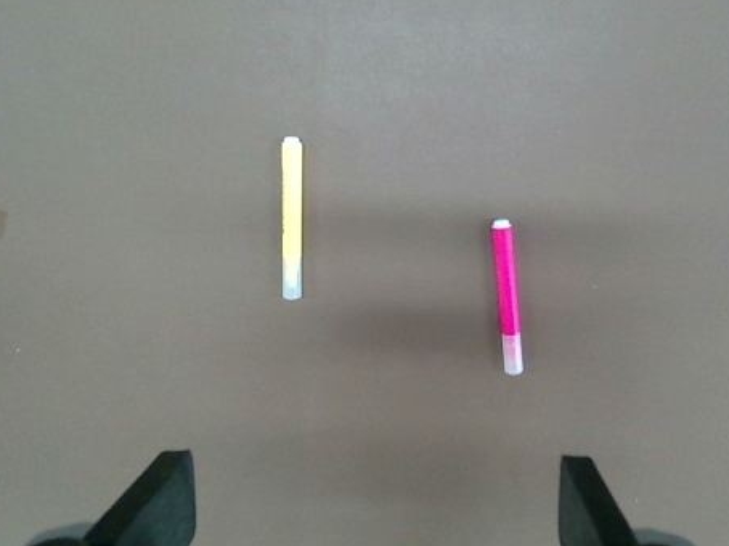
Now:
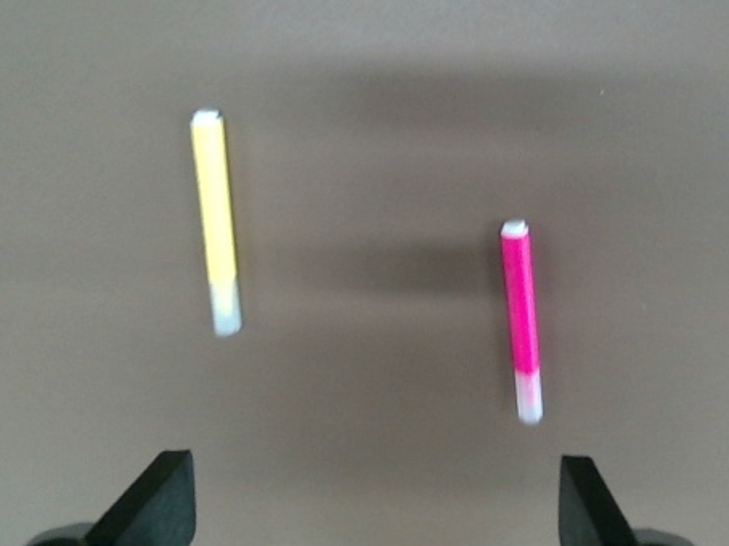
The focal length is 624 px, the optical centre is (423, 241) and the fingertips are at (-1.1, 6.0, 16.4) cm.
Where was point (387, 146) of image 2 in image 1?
[414, 166]
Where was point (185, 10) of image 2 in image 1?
[282, 70]
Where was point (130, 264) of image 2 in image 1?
[225, 245]
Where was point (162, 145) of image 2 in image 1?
[258, 160]
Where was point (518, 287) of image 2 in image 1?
[504, 268]
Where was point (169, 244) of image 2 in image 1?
[255, 231]
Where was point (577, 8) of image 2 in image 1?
[542, 76]
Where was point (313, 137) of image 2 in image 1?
[364, 158]
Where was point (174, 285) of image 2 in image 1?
[255, 262]
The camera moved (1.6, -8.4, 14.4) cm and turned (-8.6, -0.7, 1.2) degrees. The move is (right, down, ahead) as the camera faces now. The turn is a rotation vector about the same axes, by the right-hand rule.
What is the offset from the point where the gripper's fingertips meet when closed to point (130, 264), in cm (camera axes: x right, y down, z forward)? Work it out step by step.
Same point in image 1: (225, 245)
Lens distortion: small
With the camera's turn undone = (225, 245) rotated by (8.6, 0.7, -1.2) degrees = (231, 155)
Disparity in y = 155 - 264 = -109 px
Pixels from centre = 155 - 241 = -86 px
Depth = (focal length * move down - pixels from centre * move ahead) / disparity = (624 * (-8.4) - (-86) * 14.4) / (-109) = (-5241.6 - (-1238.4)) / (-109) = -4003.2 / (-109) = 36.7 cm
Right of the camera = (x - centre x) * depth / focal length = (130 - 423) * 36.7 / 624 = -17.2 cm
Down from the camera = (y - centre y) * depth / focal length = (264 - 241) * 36.7 / 624 = 1.4 cm
From the fingertips = (right, down, depth) - fingertips = (-17.2, 1.4, 36.7) - (-1.1, 6.0, 16.4) = (-16.1, -4.6, 20.3) cm
Between the fingers? no
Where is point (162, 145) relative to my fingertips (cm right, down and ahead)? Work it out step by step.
Same point in image 1: (258, 160)
Lens distortion: small
With the camera's turn undone = (258, 160) rotated by (8.6, 0.7, -1.2) degrees = (258, 66)
Disparity in x = 258 - 162 = 96 px
Pixels from centre = 258 - 423 = -165 px
Depth = (focal length * move right - pixels from centre * move ahead) / disparity = (624 * 1.6 - (-165) * 14.4) / 96 = (998.4 - (-2376)) / 96 = 3374.4 / 96 = 35.1 cm
Right of the camera = (x - centre x) * depth / focal length = (162 - 423) * 35.1 / 624 = -14.7 cm
Down from the camera = (y - centre y) * depth / focal length = (145 - 241) * 35.1 / 624 = -5.4 cm
From the fingertips = (right, down, depth) - fingertips = (-14.7, -5.4, 35.1) - (-1.1, 6.0, 16.4) = (-13.6, -11.4, 18.7) cm
Between the fingers? no
